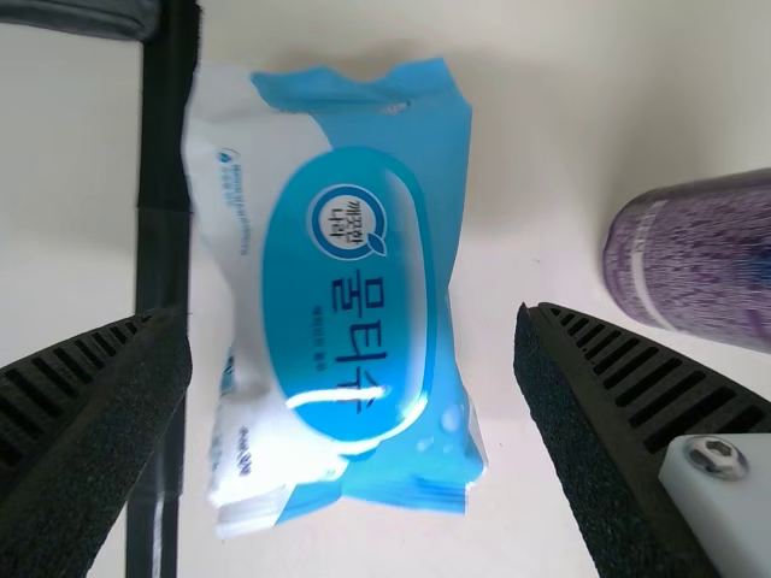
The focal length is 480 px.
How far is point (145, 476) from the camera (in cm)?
17.3
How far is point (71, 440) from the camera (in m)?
0.070
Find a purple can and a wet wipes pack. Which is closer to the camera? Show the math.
Purple can: pixel (687, 253), depth ≈ 14.5 cm
Wet wipes pack: pixel (328, 177), depth ≈ 12.1 cm
Comparison: 12.1 < 14.5
Closer to the camera: wet wipes pack
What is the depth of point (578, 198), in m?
0.189
